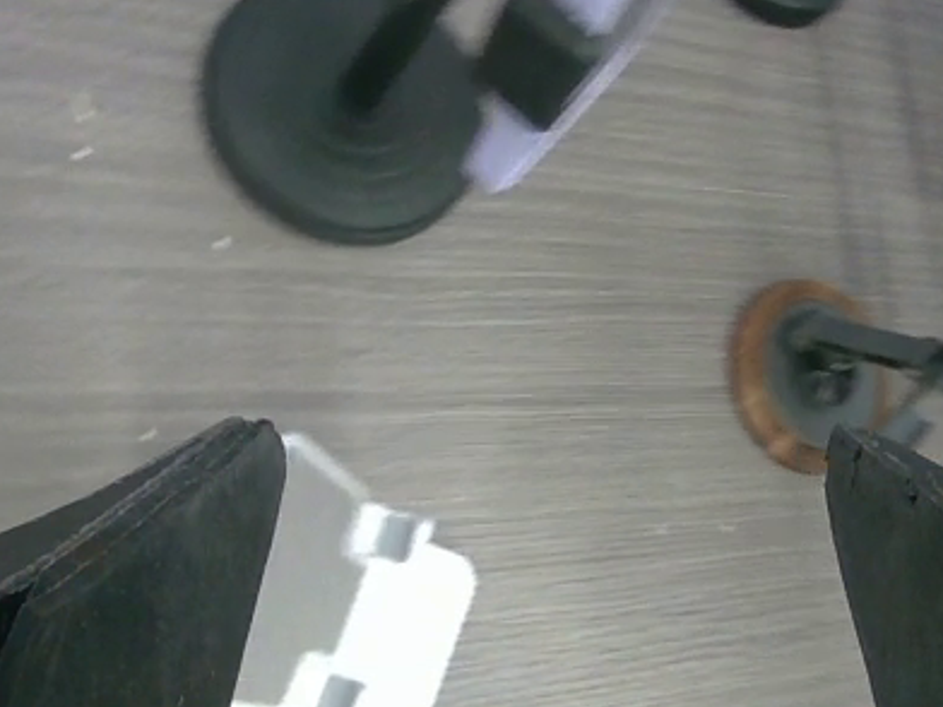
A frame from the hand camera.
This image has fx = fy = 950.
- The black round-base stand located at (x=337, y=111) sits on which side of the fingers, left or right?
= left
- The brown stand located at (x=807, y=373) sits on which side of the fingers, left or right?
= right
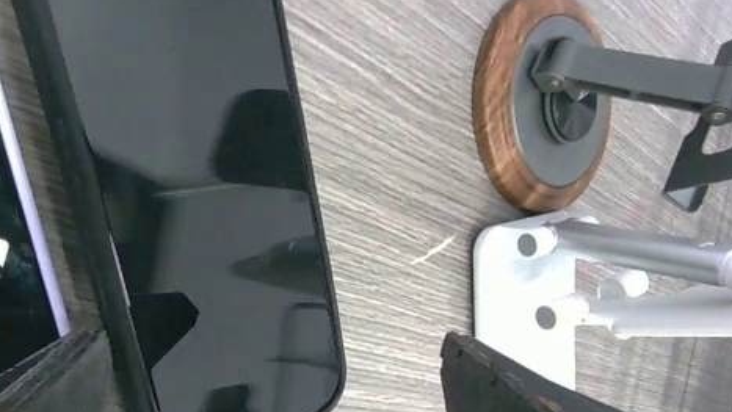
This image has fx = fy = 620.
- The phone stand located at (x=516, y=262) sits on which side of the fingers, left or right?
= right
- The black phone located at (x=177, y=190) sits on which side of the fingers, left or right?
= left
